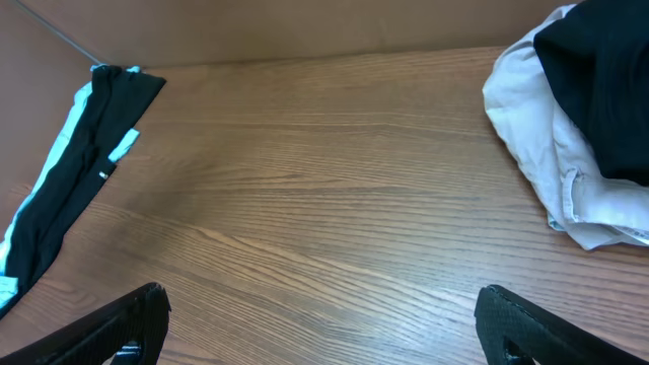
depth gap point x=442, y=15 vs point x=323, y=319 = 7.5 centimetres.
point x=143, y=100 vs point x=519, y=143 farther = Point x=143, y=100.
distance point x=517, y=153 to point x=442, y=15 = 24.4 centimetres.
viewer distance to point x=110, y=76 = 89.6 centimetres.
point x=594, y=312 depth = 32.2 centimetres.
